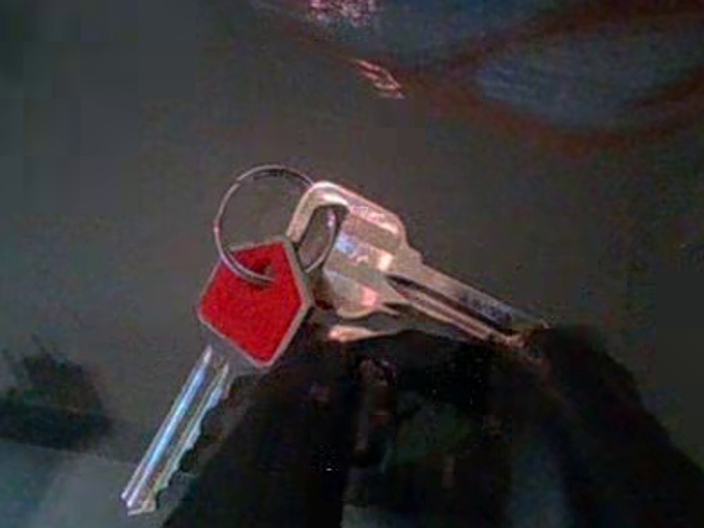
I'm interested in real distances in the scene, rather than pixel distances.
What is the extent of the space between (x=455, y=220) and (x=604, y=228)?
2.3 cm

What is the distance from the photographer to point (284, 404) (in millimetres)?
82

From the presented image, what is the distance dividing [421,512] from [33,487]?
74 mm

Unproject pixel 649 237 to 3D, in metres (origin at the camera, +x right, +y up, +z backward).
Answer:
(0.043, 0.004, -0.104)

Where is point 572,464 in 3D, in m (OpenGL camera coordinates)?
(0.023, -0.021, -0.074)

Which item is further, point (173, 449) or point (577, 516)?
point (173, 449)

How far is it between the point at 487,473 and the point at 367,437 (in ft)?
0.058

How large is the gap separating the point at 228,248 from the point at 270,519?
0.064 metres

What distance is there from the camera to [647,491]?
69mm

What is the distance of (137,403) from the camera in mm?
135

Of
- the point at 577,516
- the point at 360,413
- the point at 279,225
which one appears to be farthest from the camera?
the point at 279,225

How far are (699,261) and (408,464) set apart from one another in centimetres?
4.9

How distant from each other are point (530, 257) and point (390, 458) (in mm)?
38

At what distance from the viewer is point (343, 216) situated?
119 mm

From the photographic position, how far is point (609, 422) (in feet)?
0.264

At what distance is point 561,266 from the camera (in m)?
0.111

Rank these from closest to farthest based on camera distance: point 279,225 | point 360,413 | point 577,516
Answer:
point 577,516 < point 360,413 < point 279,225

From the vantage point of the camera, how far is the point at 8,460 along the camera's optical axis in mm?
133

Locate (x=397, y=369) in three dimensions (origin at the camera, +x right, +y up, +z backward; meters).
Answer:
(0.007, -0.015, -0.102)

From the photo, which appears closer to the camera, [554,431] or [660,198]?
[554,431]

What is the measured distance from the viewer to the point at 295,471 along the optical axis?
7.2 cm

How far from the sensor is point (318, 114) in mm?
128

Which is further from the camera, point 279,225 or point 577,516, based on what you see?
point 279,225
